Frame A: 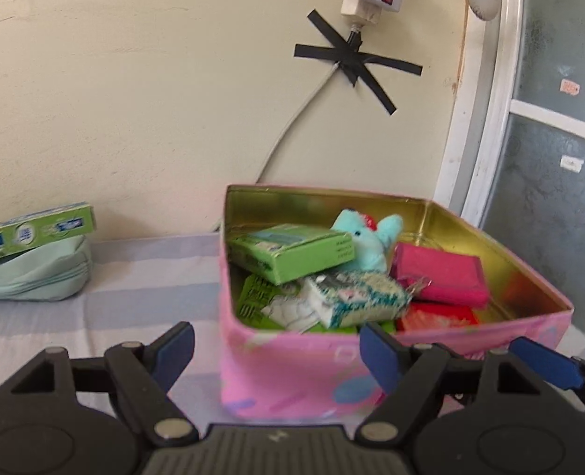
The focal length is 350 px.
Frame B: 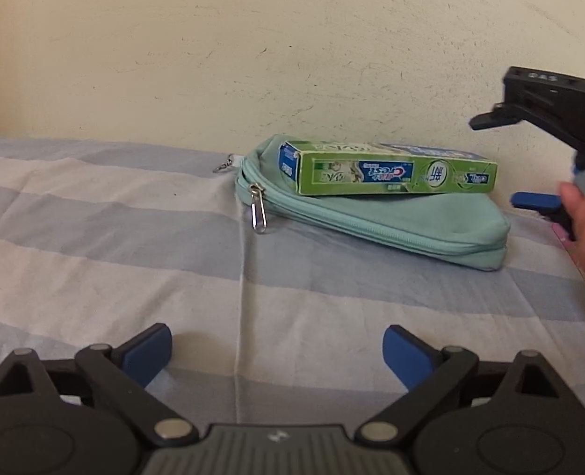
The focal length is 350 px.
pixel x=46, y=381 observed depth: 65 millimetres.
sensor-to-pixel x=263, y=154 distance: 263 millimetres.
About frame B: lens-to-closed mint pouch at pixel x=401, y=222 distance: 225 millimetres.
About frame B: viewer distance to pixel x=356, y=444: 57 millimetres.
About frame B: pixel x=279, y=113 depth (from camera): 306 millimetres.
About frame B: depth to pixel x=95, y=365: 78 millimetres.
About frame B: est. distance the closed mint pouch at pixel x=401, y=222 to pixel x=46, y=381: 213 millimetres.
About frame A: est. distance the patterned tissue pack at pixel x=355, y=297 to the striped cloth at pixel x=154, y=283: 190 millimetres.
